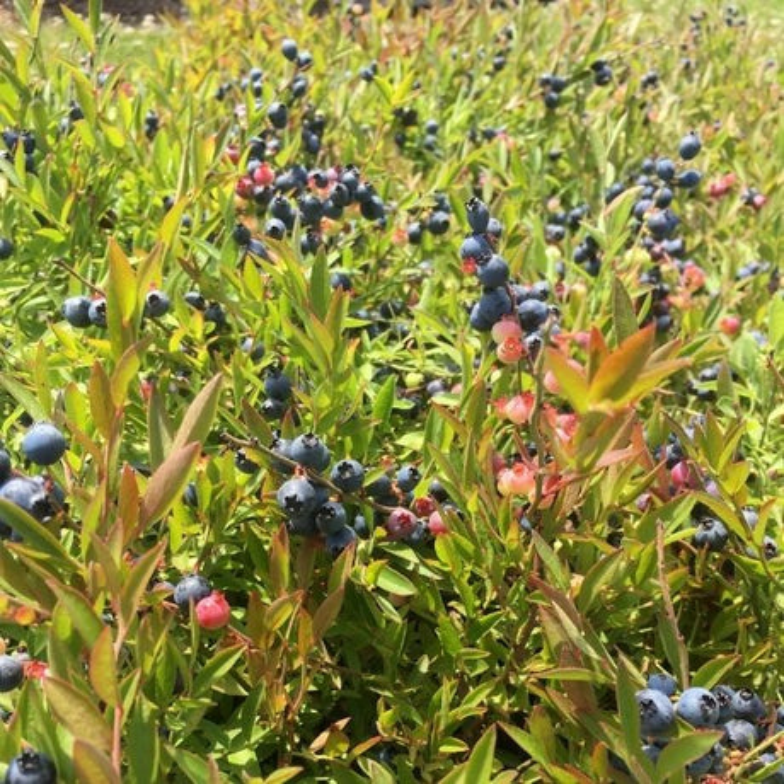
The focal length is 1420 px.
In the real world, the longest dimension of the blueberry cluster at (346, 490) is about 5 centimeters.
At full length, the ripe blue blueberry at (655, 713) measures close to 1 centimeter.
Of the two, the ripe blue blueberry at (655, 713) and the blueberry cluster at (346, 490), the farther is the blueberry cluster.
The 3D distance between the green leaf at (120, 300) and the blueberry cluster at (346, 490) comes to 8 centimeters.
